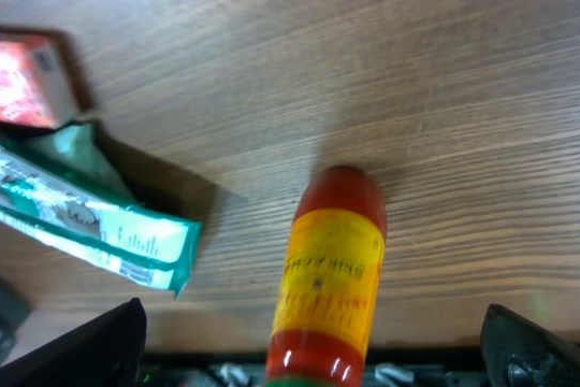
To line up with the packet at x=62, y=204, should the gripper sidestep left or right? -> Left.
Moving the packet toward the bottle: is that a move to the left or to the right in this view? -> Right.
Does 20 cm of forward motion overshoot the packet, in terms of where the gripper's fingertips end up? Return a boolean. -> True
